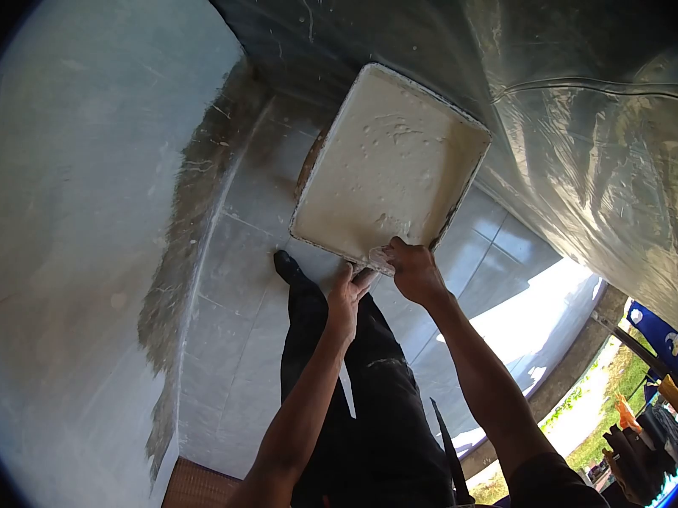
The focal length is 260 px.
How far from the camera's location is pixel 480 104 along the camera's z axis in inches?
12.50

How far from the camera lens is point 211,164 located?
67.2 cm

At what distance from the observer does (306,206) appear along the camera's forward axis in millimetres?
479

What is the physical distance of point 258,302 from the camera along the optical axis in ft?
3.539

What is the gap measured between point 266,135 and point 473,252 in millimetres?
1015

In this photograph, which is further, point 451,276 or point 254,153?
point 451,276

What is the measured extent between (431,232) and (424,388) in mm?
1180

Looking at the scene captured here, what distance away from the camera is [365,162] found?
45.6 cm

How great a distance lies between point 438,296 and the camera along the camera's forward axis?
0.373m

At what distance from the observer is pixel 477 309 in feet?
3.800

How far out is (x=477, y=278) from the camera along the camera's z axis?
1.117 m

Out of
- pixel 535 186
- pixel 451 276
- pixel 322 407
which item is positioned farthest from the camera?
pixel 451 276

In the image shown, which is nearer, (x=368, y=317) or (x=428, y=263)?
(x=428, y=263)

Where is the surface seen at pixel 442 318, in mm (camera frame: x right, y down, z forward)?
(157, 97, 365)

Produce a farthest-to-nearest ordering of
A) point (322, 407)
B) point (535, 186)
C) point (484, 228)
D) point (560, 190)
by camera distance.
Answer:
point (484, 228), point (535, 186), point (560, 190), point (322, 407)

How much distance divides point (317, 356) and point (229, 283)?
31.83 inches

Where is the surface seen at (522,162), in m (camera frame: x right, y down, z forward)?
(0.394, -0.200, 0.433)

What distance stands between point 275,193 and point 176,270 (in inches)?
18.21

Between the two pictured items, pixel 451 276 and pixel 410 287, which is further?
pixel 451 276

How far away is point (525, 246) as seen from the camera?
1.064m

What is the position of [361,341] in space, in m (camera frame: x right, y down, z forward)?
(0.068, 0.272, 0.777)

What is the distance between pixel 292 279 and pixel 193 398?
3.879ft

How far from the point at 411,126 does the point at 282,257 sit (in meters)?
0.702
